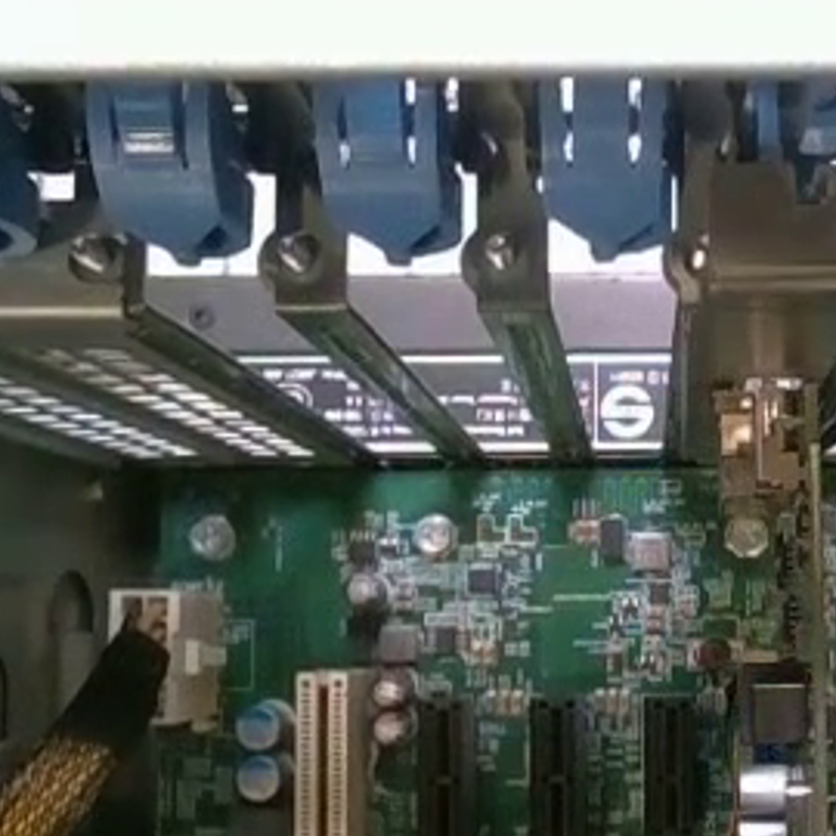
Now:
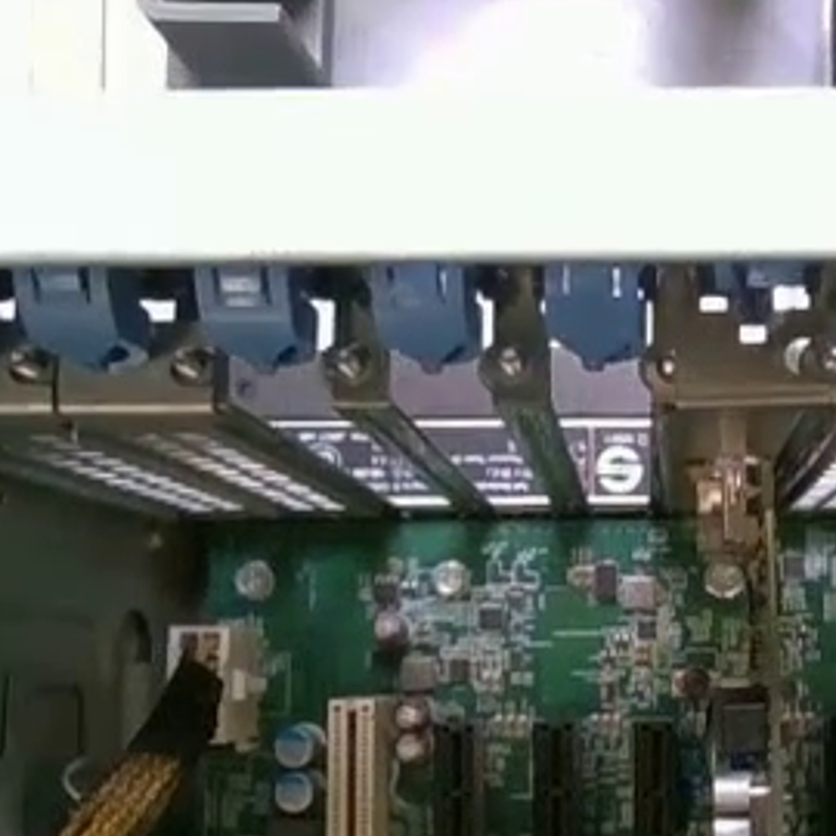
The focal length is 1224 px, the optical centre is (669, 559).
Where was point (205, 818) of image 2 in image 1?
[159, 808]
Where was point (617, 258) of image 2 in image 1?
[641, 72]
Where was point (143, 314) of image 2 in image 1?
[31, 188]
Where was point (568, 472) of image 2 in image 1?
[569, 409]
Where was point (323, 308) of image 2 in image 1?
[261, 184]
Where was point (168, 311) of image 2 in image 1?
[65, 187]
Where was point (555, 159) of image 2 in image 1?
out of view
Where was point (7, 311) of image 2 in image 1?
out of view
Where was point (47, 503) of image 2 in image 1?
out of view
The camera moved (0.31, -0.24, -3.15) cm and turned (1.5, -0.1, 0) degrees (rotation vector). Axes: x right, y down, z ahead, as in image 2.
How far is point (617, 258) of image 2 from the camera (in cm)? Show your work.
In image 1: (641, 72)
Lens distortion: small
Without the rotation = (641, 72) rotated by (-1.5, 0.1, 0) degrees = (643, 109)
Parallax in y = 109 - 258 = -149 px
Pixels from centre = 109 - 559 = -450 px
Depth = (focal length * move down - pixels from centre * move ahead) / parallax = (1224 * (-0.24) - (-450) * (-3.15)) / (-149) = (-293.76 - 1417.5) / (-149) = -1711.26 / (-149) = 11.5 cm
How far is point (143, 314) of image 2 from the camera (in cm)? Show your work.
In image 1: (31, 188)
Lens distortion: small
Without the rotation = (31, 188) rotated by (-1.5, 0.1, 0) degrees = (39, 223)
Parallax in x = 39 - 143 = -104 px
Pixels from centre = 39 - 669 = -630 px
Depth = (focal length * move right - pixels from centre * move ahead) / parallax = (1224 * 0.31 - (-630) * (-3.15)) / (-104) = (379.44 - 1984.5) / (-104) = -1605.06 / (-104) = 15.4 cm
